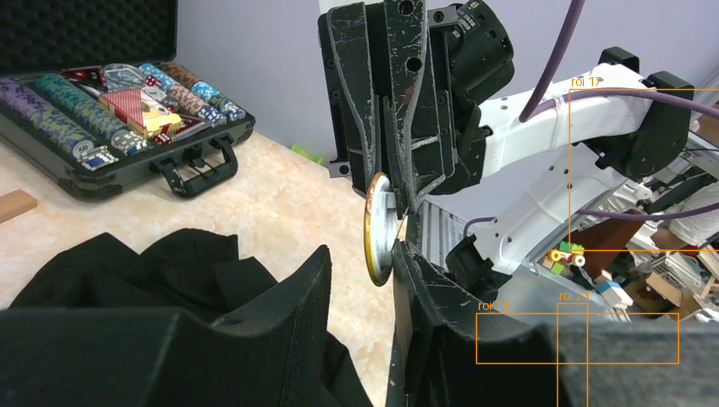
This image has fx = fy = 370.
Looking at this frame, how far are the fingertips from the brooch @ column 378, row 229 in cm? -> 2.0 centimeters.
